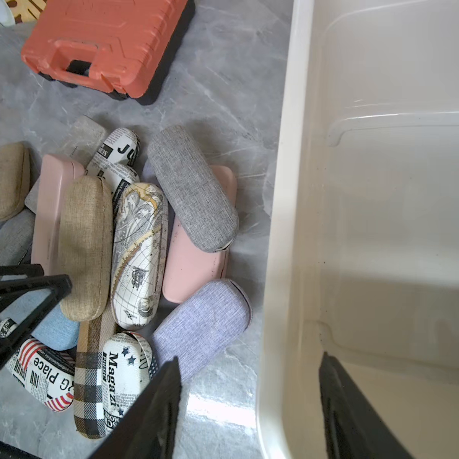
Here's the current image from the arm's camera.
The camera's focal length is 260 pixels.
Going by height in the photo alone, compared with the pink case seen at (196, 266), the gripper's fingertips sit lower.
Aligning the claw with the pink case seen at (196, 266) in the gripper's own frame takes 0.056 m to the left and 0.085 m down.
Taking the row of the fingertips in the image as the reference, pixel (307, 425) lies below it.
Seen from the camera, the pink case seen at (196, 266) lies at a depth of 0.304 m.
